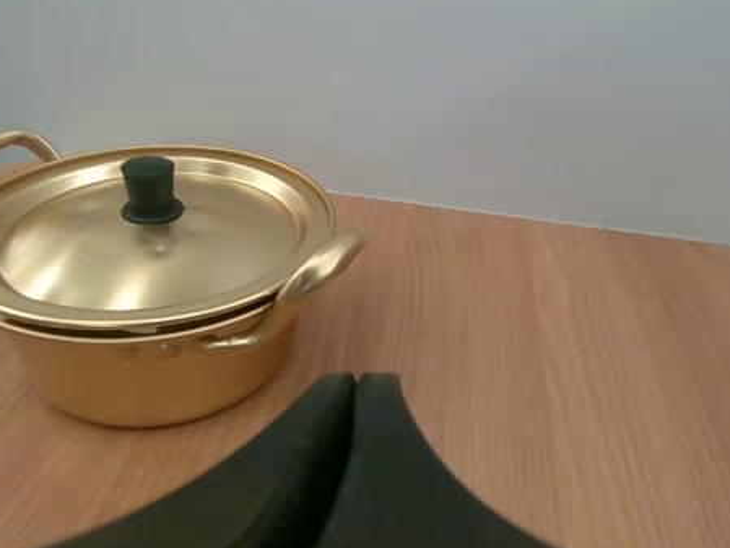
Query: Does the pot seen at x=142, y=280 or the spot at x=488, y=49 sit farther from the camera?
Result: the spot at x=488, y=49
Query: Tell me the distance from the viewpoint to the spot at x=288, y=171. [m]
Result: approximately 0.358 m
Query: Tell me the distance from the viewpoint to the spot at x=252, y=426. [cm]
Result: approximately 31.5 cm
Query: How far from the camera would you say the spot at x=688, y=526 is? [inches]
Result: approximately 10.6 in
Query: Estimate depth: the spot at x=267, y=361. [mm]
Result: approximately 320 mm
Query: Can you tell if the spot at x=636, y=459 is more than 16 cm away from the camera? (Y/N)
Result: Y
